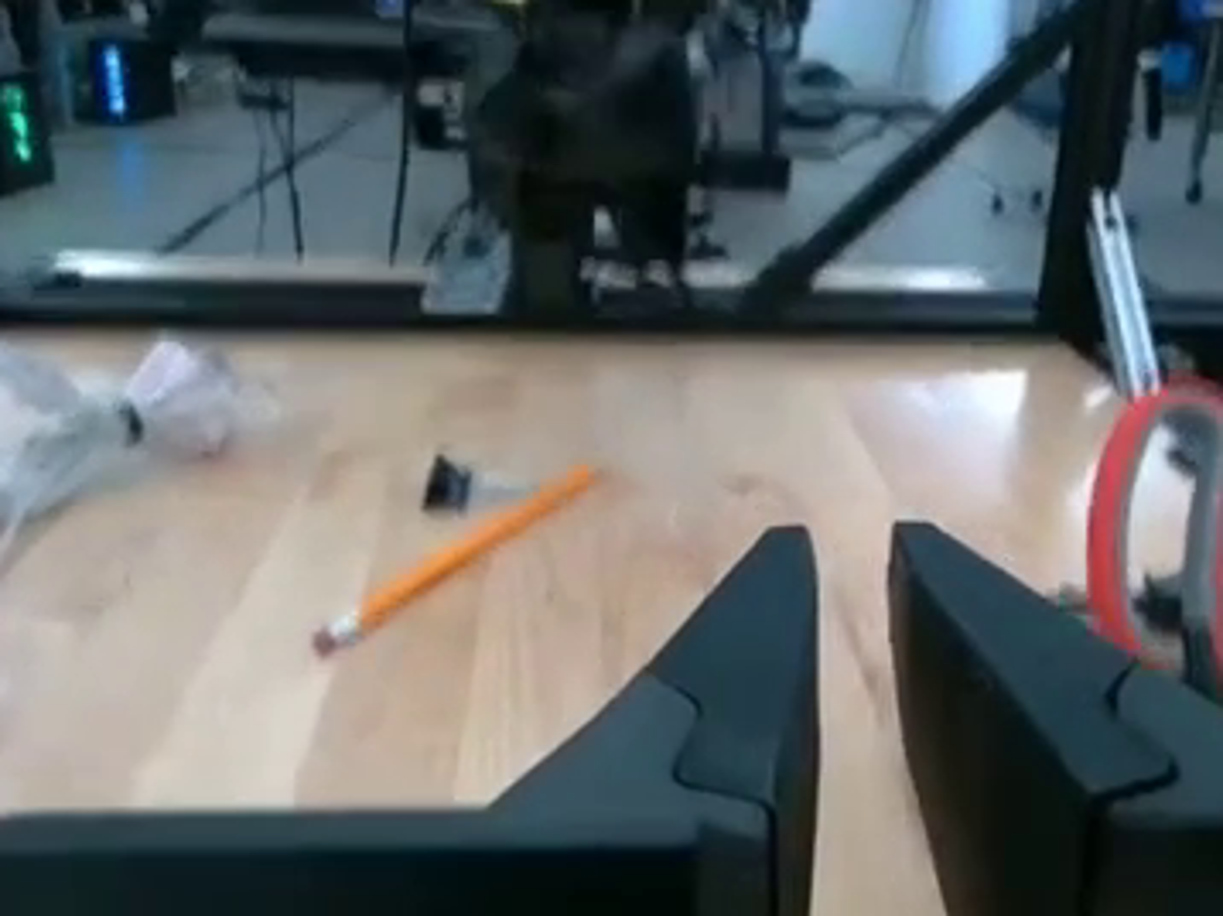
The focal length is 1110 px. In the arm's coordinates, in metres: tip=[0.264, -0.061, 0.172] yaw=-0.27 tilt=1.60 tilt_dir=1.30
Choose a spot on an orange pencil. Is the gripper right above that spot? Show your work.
Orange pencil: pixel (384, 599)
Where the gripper would land: below the image
Gap right in the image ≈ -0.139 m
Gap up in the image ≈ 0.280 m
Image right, in the arm's axes = (cos(yaw), sin(yaw)) = (cos(-0.27), sin(-0.27)) = (0.964, -0.267)
Image up, in the arm's axes = (-sin(yaw), cos(yaw)) = (0.267, 0.964)
Move = gap right · image right + gap up · image up = -0.139 · (0.964, -0.267) + 0.280 · (0.267, 0.964) = (-0.059, 0.307) m
Goal = tip + move = (0.264, -0.061) + (-0.059, 0.307) = (0.205, 0.246) m
Distance to move = √((-0.059)² + 0.307²) = 0.313 m
Lined up (within 0.02 m)? 0.313 ≥ 0.02, so no
